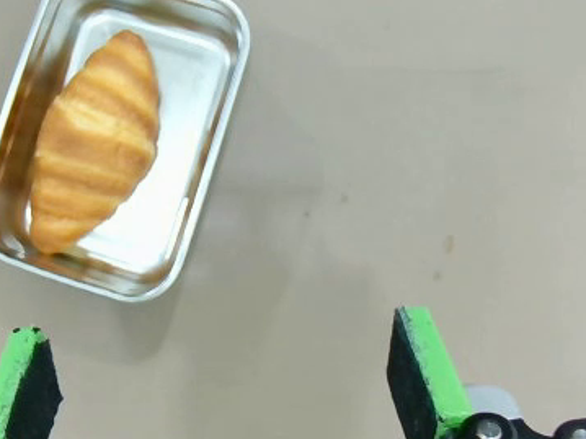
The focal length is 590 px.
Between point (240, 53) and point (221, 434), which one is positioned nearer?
point (240, 53)

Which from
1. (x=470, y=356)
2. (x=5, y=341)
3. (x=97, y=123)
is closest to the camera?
(x=97, y=123)

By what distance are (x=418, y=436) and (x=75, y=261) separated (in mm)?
297

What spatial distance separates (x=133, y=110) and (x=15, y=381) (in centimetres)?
25.0

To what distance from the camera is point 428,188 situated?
15.51 inches

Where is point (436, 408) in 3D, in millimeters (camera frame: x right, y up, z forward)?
(27, -35, 105)

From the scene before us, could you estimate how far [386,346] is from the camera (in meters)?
0.391

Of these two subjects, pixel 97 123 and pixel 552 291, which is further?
pixel 552 291

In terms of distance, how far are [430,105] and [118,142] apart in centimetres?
20.8

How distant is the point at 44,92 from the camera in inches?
13.28

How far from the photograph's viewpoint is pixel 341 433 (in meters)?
0.388

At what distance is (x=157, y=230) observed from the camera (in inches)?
14.68

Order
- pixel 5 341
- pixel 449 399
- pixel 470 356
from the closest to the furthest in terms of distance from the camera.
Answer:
pixel 449 399 → pixel 5 341 → pixel 470 356

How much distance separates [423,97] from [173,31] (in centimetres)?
17.4

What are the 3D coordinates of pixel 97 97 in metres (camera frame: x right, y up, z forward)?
(-0.113, 0.071, 0.327)

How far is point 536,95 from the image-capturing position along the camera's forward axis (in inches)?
15.88

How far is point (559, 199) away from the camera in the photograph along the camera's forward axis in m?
0.405

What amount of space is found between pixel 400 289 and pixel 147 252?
0.168 meters

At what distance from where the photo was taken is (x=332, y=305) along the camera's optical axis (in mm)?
387

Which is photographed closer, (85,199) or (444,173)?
(85,199)

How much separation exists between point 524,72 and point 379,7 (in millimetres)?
117

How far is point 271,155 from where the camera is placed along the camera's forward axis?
0.382 metres

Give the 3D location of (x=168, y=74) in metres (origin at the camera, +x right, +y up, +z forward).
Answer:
(-0.080, 0.095, 0.372)
